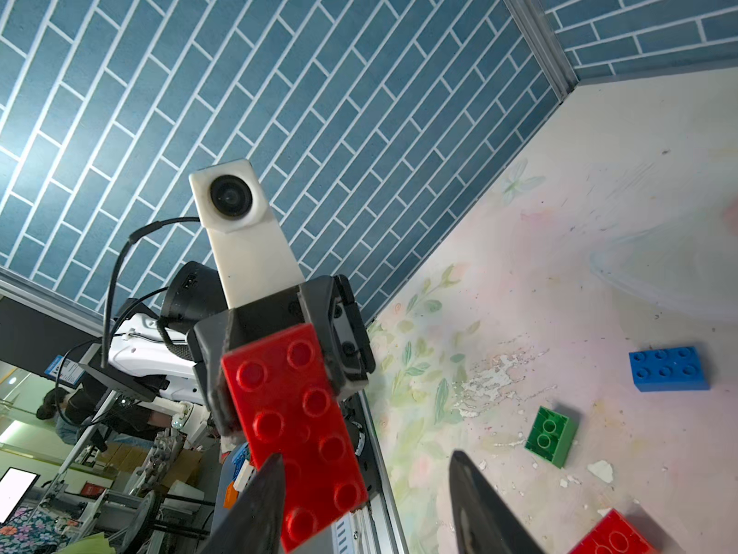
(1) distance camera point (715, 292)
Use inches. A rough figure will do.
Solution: Point (715, 292) sits about 13 inches away.
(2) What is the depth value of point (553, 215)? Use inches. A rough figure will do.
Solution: Its depth is about 21 inches.
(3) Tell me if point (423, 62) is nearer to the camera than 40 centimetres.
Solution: Nope
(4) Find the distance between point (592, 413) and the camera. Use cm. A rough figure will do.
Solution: Depth: 34 centimetres.
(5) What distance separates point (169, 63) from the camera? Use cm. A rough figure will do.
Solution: Around 54 centimetres.
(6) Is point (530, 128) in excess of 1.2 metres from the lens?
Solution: Nope
